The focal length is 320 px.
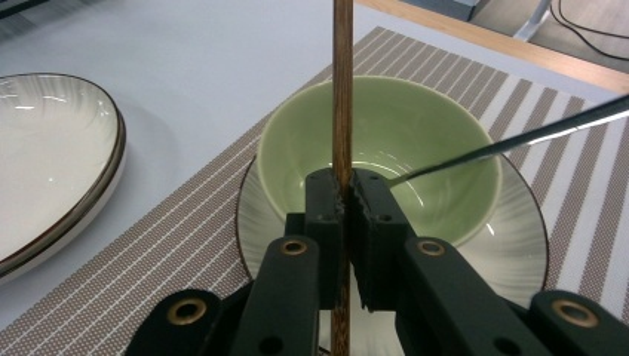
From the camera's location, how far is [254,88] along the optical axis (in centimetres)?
30.8

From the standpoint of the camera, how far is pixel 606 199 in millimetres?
230

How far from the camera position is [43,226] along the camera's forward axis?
0.206 meters

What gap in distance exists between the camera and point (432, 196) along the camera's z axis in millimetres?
201

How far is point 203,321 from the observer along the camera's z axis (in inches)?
2.06

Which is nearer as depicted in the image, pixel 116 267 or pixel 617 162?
pixel 116 267

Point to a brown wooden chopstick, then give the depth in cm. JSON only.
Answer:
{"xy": [341, 89], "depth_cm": 8.9}

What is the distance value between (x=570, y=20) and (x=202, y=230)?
2.131m

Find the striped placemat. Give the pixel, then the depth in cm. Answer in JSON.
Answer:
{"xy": [184, 245], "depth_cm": 21.1}

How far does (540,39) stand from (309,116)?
1.814 metres

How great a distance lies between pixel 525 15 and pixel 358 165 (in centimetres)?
192.4

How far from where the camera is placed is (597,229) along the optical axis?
21.7 cm

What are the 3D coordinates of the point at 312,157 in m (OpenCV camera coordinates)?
(-0.001, -0.013, 0.216)

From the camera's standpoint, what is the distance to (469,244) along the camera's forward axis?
20.3cm

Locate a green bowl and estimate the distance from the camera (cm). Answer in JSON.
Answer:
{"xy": [386, 141], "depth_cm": 21.8}

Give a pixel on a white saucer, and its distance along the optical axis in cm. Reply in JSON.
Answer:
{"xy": [521, 245], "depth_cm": 18.7}

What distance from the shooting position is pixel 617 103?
0.431ft

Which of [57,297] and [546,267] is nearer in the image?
[546,267]

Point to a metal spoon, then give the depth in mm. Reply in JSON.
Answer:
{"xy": [521, 141], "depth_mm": 152}

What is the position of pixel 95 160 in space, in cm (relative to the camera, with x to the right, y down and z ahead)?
(-15.9, -1.2, 23.4)

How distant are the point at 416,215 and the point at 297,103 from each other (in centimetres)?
10.3

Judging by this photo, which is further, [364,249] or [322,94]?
[322,94]
